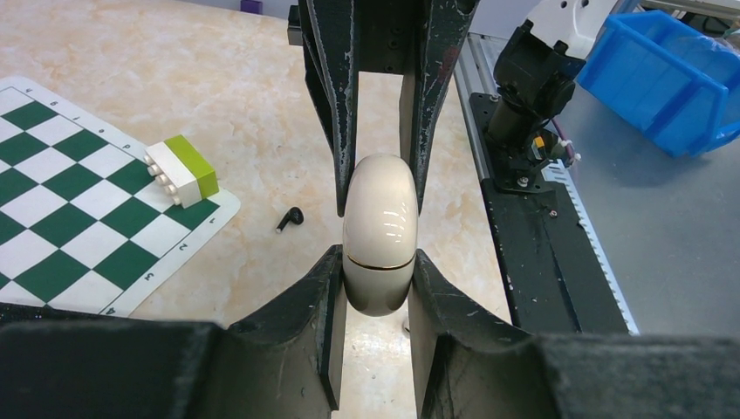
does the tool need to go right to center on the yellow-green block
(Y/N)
N
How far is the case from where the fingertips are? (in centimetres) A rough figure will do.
5
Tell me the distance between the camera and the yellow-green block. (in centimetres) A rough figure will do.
36
